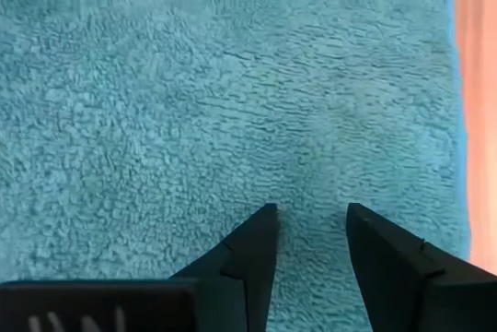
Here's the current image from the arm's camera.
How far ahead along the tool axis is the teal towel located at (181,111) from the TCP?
0.019 meters

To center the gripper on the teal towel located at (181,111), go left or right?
left

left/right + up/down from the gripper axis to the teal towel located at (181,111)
0.049 meters left / 0.037 meters up

